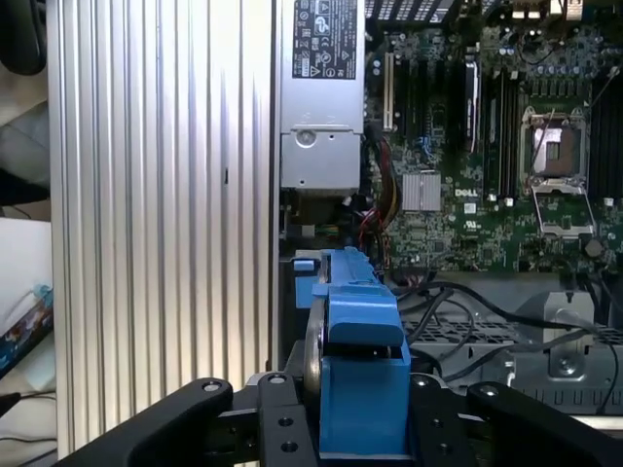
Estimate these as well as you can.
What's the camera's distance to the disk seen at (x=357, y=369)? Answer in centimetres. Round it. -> Depth: 11 cm.
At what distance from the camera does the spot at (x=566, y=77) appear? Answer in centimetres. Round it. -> The depth is 45 cm.
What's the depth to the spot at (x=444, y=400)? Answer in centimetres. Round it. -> I'd say 11 cm.
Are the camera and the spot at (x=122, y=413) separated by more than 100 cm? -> No.
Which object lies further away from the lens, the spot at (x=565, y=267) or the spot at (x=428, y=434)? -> That would be the spot at (x=565, y=267).
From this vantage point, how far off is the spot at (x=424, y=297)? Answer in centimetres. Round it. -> That's 46 cm.
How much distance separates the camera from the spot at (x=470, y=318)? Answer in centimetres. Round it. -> Roughly 45 cm.
